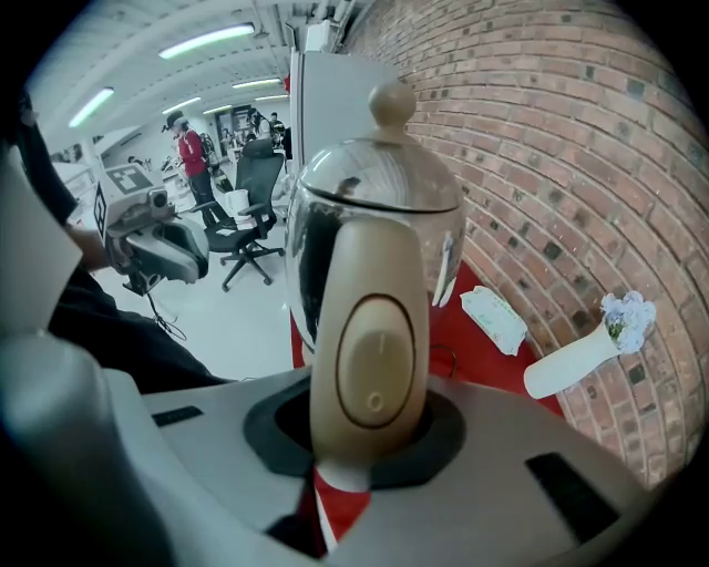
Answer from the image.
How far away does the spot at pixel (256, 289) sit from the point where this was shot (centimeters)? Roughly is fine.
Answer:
128 cm.
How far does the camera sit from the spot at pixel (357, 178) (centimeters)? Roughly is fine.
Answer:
Somewhere near 7 cm.
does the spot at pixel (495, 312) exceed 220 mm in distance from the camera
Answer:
Yes
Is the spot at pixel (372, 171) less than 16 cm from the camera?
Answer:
Yes
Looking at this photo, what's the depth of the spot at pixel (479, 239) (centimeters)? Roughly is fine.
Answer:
50 cm or so.
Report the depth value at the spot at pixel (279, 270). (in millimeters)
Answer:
About 1452 mm from the camera.
